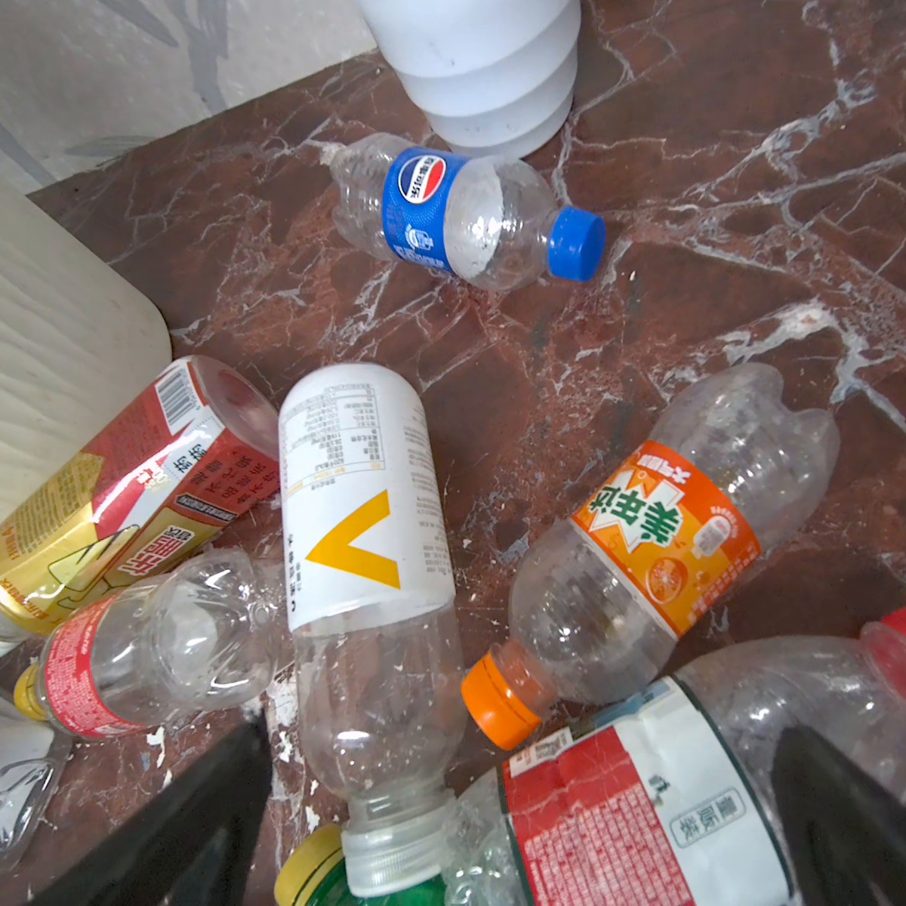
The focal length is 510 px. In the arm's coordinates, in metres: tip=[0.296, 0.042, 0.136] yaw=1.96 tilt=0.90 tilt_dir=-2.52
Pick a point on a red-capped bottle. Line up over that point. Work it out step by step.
Red-capped bottle: pixel (712, 784)
Where the gripper would land: (577, 722)
Gap right in the picture ≈ 0.039 m
Gap up in the picture ≈ -0.014 m
Picture right, in the arm's axes = (cos(yaw), sin(yaw)) = (cos(1.96), sin(1.96)) = (-0.379, 0.925)
Picture up, in the arm's axes = (-sin(yaw), cos(yaw)) = (-0.925, -0.379)
Move = gap right × picture right + gap up × picture up = 0.039 × (-0.379, 0.925) + (-0.014) × (-0.925, -0.379) = (-0.002, 0.041) m
Target = tip + move = (0.296, 0.042) + (-0.002, 0.041) = (0.294, 0.083) m
Length of the move = √((-0.002)² + 0.041²) = 0.041 m
Lined up before the move (within 0.02 m)? 0.041 ≥ 0.02, so no
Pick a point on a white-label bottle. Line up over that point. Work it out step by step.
White-label bottle: pixel (366, 503)
Where the gripper would land: (577, 722)
Gap right in the picture ≈ -0.075 m
Gap up in the picture ≈ 0.072 m
Picture right, in the arm's axes = (cos(yaw), sin(yaw)) = (cos(1.96), sin(1.96)) = (-0.379, 0.925)
Picture up, in the arm's axes = (-sin(yaw), cos(yaw)) = (-0.925, -0.379)
Move = gap right × picture right + gap up × picture up = -0.075 × (-0.379, 0.925) + 0.072 × (-0.925, -0.379) = (-0.038, -0.097) m
Target = tip + move = (0.296, 0.042) + (-0.038, -0.097) = (0.258, -0.055) m
Length of the move = √((-0.038)² + (-0.097)²) = 0.104 m
Lined up before the move (within 0.02 m)? 0.104 ≥ 0.02, so no
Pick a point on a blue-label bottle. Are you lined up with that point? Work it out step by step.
Blue-label bottle: pixel (429, 208)
Where the gripper would land: (577, 722)
Gap right in the picture ≈ -0.062 m
Gap up in the picture ≈ 0.219 m
Picture right, in the arm's axes = (cos(yaw), sin(yaw)) = (cos(1.96), sin(1.96)) = (-0.379, 0.925)
Picture up, in the arm's axes = (-sin(yaw), cos(yaw)) = (-0.925, -0.379)
Move = gap right × picture right + gap up × picture up = -0.062 × (-0.379, 0.925) + 0.219 × (-0.925, -0.379) = (-0.179, -0.140) m
Target = tip + move = (0.296, 0.042) + (-0.179, -0.140) = (0.117, -0.098) m
Length of the move = √((-0.179)² + (-0.140)²) = 0.227 m
Lined up (within 0.02 m)? 0.227 ≥ 0.02, so no
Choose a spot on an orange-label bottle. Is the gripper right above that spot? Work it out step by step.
Orange-label bottle: pixel (664, 533)
Where the gripper would land: (577, 722)
Gap right in the picture ≈ 0.034 m
Gap up in the picture ≈ 0.054 m
Picture right, in the arm's axes = (cos(yaw), sin(yaw)) = (cos(1.96), sin(1.96)) = (-0.379, 0.925)
Picture up, in the arm's axes = (-sin(yaw), cos(yaw)) = (-0.925, -0.379)
Move = gap right × picture right + gap up × picture up = 0.034 × (-0.379, 0.925) + 0.054 × (-0.925, -0.379) = (-0.063, 0.011) m
Target = tip + move = (0.296, 0.042) + (-0.063, 0.011) = (0.233, 0.053) m
Length of the move = √((-0.063)² + 0.011²) = 0.064 m
Lined up (within 0.02 m)? 0.064 ≥ 0.02, so no
